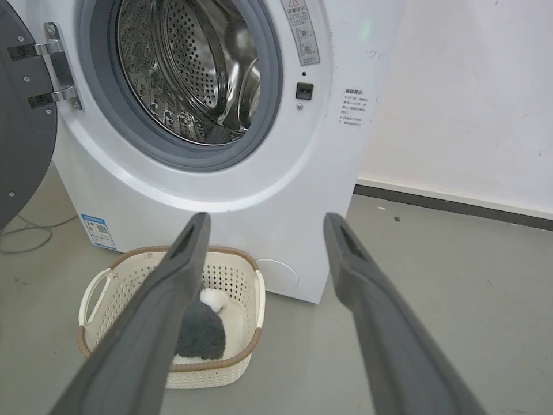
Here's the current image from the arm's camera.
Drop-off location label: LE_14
Q1. Of the two, the spot at pixel (526, 310) and the washing machine near (239, 190), which one is farther back?
A1. spot at pixel (526, 310)

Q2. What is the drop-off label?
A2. LE_14

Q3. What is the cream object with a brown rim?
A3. A laundry basket

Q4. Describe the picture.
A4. A gripper faces a white front-loading washing machine with its door open, and a cream basket with a few soft items sits on the grey floor in front of it.

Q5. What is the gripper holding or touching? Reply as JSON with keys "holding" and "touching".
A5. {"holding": null, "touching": null}

